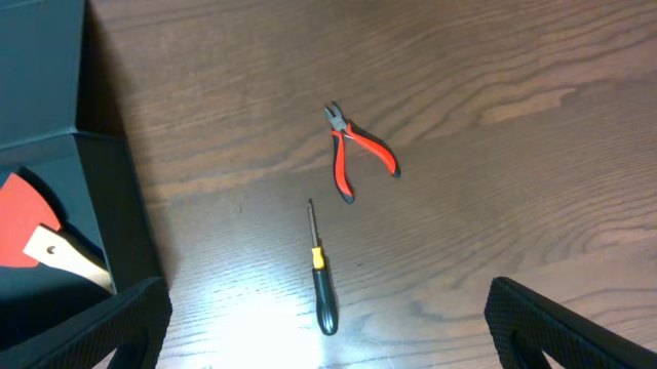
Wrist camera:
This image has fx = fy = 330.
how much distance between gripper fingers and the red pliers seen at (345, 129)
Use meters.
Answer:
0.287 metres.
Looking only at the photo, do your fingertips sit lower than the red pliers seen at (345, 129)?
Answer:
Yes.
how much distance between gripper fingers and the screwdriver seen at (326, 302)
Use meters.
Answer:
0.292 metres.
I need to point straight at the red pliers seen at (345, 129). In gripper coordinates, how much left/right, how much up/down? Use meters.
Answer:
0.020 metres to the right / 0.027 metres down.
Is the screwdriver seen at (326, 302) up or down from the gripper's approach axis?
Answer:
Down.
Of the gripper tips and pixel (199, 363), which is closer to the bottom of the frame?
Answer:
Pixel (199, 363).
